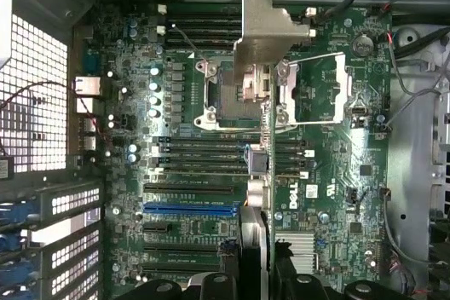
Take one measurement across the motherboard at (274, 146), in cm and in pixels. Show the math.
Actual span ≈ 28.8 cm
Edge pixels: (101, 151), (387, 144)
Span in pixels = √((387 - 101)² + (151 - 144)²) = 286 px
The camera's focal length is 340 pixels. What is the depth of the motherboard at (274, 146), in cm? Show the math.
Depth = focal length × actual span / span in pixels = 340 × 28.8 / 286 = 34.2 cm
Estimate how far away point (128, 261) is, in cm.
34.4
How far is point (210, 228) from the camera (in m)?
0.34
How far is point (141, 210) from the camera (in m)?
0.34
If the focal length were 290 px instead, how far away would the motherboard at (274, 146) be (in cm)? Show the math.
Depth = focal length × actual span / span in pixels = 290 × 28.8 / 286 = 29.2 cm
